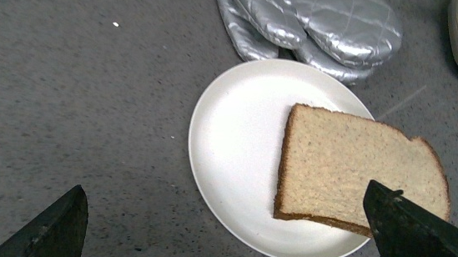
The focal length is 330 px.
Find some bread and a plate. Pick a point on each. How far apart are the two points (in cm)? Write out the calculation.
Bread: pixel (334, 152), depth ≈ 28.8 cm
Plate: pixel (239, 114), depth ≈ 31.1 cm
Difference across the image ≈ 8.6 cm
Depth difference = 31.1 - 28.8 = 2.3 cm
Distance = sqrt(difference across the image^2 + depth difference^2) = sqrt(8.6^2 + 2.3^2) = 8.9 cm
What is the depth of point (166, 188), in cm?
27.0
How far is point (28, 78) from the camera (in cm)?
28.9
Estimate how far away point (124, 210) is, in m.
0.256
